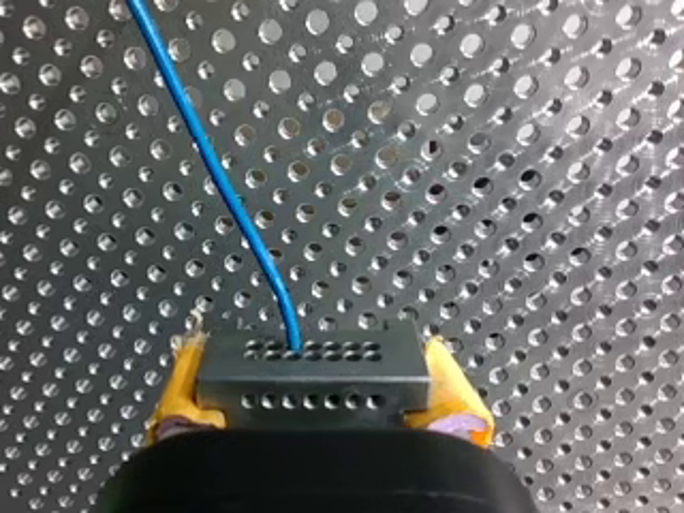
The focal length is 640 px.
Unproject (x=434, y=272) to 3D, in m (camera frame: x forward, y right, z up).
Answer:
(0.309, 0.044, -0.008)

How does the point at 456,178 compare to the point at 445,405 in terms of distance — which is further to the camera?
the point at 456,178

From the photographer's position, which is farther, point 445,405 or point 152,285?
point 152,285

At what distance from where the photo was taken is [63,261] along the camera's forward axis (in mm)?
317

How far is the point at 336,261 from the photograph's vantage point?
0.312 meters

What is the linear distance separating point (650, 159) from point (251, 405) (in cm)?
23.5

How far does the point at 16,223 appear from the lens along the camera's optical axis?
30.9cm

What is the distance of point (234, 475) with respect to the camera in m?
0.077

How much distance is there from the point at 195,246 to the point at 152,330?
56 mm

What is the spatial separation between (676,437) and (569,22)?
0.217 metres

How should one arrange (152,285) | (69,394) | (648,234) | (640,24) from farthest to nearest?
(69,394), (152,285), (648,234), (640,24)

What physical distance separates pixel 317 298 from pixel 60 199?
5.22 inches

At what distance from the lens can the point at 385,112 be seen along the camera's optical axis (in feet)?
0.926

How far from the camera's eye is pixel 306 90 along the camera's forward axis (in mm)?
278

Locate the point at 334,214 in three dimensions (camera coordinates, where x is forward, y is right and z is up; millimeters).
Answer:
(300, -4, 19)

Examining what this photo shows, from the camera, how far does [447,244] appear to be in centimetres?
30.3

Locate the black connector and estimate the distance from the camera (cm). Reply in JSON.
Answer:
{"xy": [317, 375], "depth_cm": 11.2}

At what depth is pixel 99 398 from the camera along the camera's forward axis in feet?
1.147
